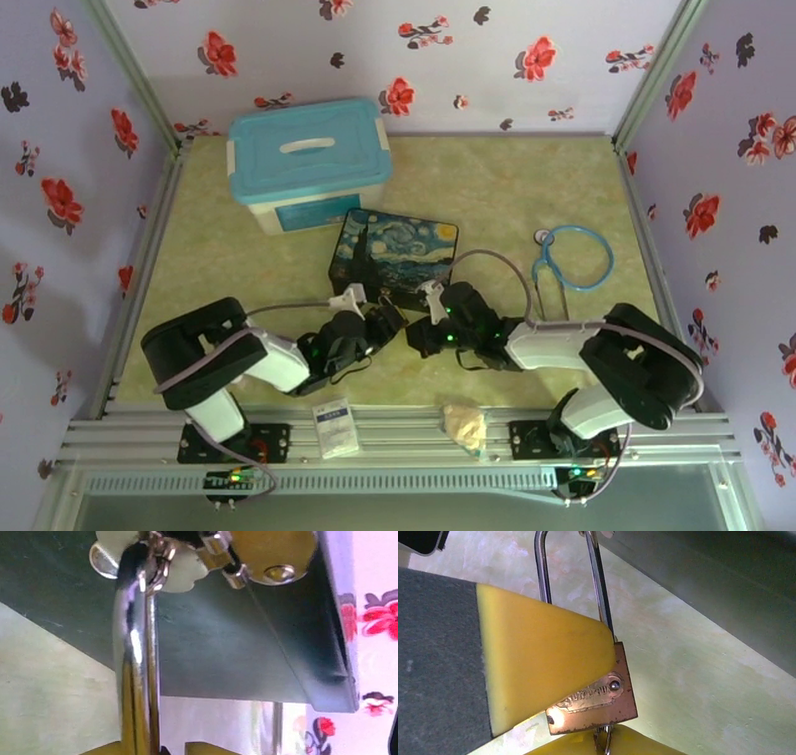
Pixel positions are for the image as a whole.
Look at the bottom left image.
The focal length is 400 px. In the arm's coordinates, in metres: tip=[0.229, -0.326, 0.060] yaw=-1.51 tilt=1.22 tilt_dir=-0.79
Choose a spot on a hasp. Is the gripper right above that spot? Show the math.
Hasp: pixel (262, 538)
Going straight down, the gripper lands at: (18, 723)
Gap right in the picture ≈ -0.028 m, ignoring height (the point only appears right of the landing spot because of the viewpoint)
Gap up in the picture ≈ 0.037 m
Picture right, in the arm's axes = (cos(yaw), sin(yaw)) = (cos(-1.51), sin(-1.51)) = (0.061, -0.998)
Picture up, in the arm's axes = (-sin(yaw), cos(yaw)) = (0.998, 0.061)
Move = gap right * picture right + gap up * picture up = -0.028 * (0.061, -0.998) + 0.037 * (0.998, 0.061) = (0.035, 0.030) m
New position = tip + move = (0.229, -0.326) + (0.035, 0.030) = (0.264, -0.296) m
Distance to move = sqrt(0.035^2 + 0.030^2) = 0.046 m
Lined up (within 0.02 m)? 0.046 >= 0.02, so no
